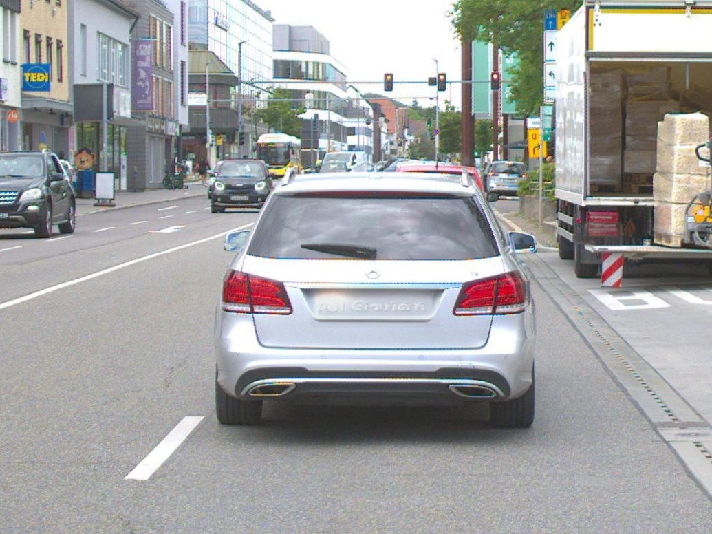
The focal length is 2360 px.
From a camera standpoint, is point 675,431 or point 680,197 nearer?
point 675,431

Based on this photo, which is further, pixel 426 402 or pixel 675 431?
pixel 675 431

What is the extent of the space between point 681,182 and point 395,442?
15.6m

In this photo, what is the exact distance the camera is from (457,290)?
12.4 m

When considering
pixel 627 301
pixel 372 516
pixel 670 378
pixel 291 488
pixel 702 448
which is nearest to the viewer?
pixel 372 516

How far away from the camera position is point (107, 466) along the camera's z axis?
12.0 m

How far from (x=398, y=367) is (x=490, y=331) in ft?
1.70

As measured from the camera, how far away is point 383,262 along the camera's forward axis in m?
12.4

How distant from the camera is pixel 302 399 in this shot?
12418mm

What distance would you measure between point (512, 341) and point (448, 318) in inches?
14.0

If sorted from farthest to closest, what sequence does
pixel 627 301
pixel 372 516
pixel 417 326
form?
pixel 627 301, pixel 417 326, pixel 372 516

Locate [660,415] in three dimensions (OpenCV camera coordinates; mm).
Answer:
(1906, 923, 14726)

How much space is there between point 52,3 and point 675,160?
49271 millimetres

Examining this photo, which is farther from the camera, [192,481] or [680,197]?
[680,197]

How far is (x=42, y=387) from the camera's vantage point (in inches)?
624

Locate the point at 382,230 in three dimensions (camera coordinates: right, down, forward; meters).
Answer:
(0.14, -0.19, 12.54)

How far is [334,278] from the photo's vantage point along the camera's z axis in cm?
1241

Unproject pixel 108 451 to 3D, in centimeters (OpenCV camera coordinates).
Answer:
(-133, 98, 1273)

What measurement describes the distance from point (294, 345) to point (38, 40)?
65.8 meters

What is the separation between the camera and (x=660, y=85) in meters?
34.4

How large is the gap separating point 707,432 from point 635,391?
2262 mm

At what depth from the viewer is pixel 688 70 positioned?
3453cm

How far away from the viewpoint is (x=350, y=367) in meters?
12.3
